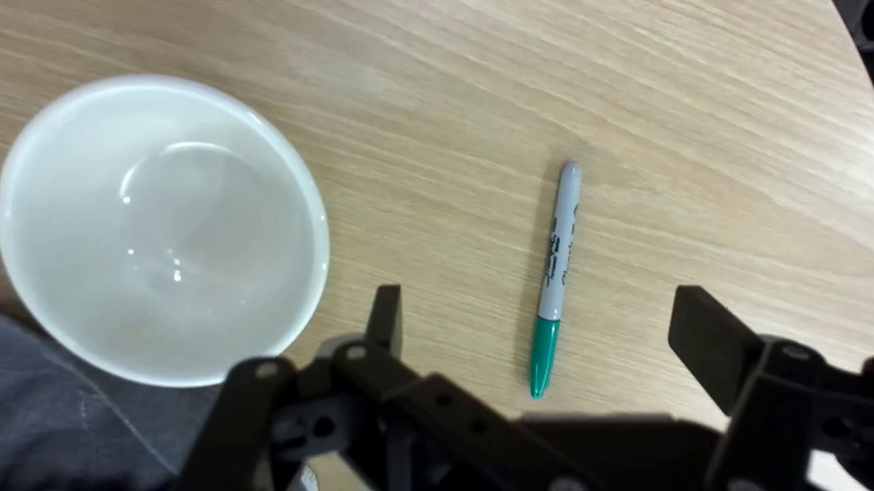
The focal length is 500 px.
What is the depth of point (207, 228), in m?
0.247
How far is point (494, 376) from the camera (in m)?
0.289
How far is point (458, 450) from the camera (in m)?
0.079
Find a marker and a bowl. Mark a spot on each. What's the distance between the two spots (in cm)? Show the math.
Marker: at (556, 252), depth ≈ 26.3 cm
Bowl: at (164, 232), depth ≈ 24.2 cm
Offset across the image ≈ 19.4 cm
Depth offset = 26.3 - 24.2 = 2.1 cm
Total distance = √(offset across the image² + depth offset²) = √(19.4² + 2.1²) = 19.5 cm
